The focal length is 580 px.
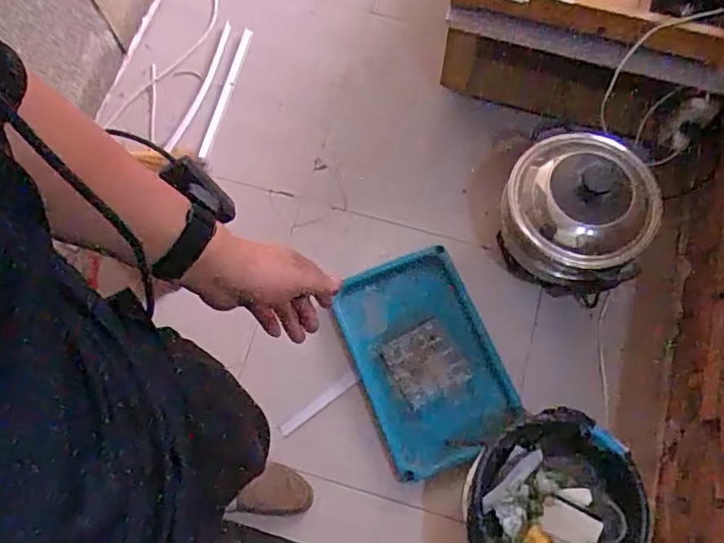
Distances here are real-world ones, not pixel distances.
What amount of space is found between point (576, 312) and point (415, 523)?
1.844ft

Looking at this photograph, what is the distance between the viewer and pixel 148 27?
1.620 metres

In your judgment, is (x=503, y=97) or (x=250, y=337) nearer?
(x=250, y=337)

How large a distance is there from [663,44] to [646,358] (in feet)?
2.043

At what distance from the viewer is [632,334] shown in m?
1.232

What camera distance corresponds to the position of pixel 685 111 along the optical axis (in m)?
1.193

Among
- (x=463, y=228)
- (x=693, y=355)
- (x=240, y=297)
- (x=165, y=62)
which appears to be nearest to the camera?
(x=240, y=297)

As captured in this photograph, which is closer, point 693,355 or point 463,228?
point 693,355

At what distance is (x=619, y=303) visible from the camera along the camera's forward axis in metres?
1.227

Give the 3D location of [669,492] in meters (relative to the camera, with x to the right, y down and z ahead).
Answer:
(0.563, 0.403, 1.067)

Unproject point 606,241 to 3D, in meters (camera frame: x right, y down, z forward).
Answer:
(0.447, -0.055, 1.069)

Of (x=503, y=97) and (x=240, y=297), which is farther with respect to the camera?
(x=503, y=97)

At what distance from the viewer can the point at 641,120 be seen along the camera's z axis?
124.1 centimetres

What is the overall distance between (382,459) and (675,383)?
621 millimetres

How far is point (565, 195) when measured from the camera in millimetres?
1204

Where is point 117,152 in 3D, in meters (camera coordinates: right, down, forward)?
(-0.191, -0.093, 0.457)

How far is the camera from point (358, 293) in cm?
129.2

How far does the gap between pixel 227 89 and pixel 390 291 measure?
702 millimetres

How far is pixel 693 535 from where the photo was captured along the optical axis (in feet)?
3.213

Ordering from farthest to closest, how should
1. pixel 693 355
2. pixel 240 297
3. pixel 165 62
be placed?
pixel 165 62
pixel 693 355
pixel 240 297

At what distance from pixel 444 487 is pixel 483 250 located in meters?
0.515

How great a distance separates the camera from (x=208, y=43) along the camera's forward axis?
156.5 cm

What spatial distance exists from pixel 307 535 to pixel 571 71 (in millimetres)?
1125
